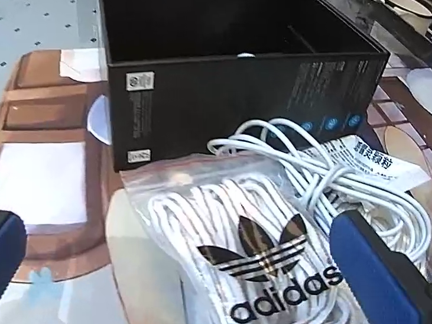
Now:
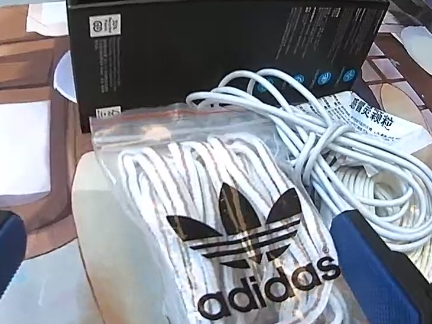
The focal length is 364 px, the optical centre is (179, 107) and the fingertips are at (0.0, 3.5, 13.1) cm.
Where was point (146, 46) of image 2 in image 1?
[175, 99]
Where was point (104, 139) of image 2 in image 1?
[137, 188]
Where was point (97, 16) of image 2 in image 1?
[134, 73]
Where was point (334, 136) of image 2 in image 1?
[335, 177]
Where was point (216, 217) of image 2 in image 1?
[237, 244]
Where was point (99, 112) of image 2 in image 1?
[131, 155]
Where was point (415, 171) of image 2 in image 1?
[407, 206]
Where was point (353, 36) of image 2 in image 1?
[356, 86]
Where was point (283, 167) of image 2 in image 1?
[289, 199]
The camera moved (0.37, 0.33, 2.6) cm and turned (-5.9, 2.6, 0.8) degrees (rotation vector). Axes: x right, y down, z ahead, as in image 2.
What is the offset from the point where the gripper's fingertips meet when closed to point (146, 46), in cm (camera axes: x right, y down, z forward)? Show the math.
Same point in image 1: (175, 99)
Lens distortion: too large to triangulate
Depth ≈ 15.7 cm
Right of the camera = (x - centre x) × depth / focal length = (146 - 179) × 15.7 / 364 = -1.4 cm
Down from the camera = (y - centre y) × depth / focal length = (46 - 107) × 15.7 / 364 = -2.6 cm
Offset = (right, down, depth) - fingertips = (-1.4, -2.6, 15.7) - (0.0, 3.5, 13.1) = (-1.4, -6.1, 2.6) cm
Is that point where the fingertips would close? no
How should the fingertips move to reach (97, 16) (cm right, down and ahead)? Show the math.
Same point in image 1: (134, 73)
Lens distortion: too large to triangulate
Depth ≈ 14.1 cm
Right of the camera ≈ -3.3 cm
Down from the camera ≈ -3.7 cm
Offset = (right, down, depth) - fingertips = (-3.3, -3.7, 14.1) - (0.0, 3.5, 13.1) = (-3.3, -7.2, 1.0) cm
Is that point where the fingertips would close? no
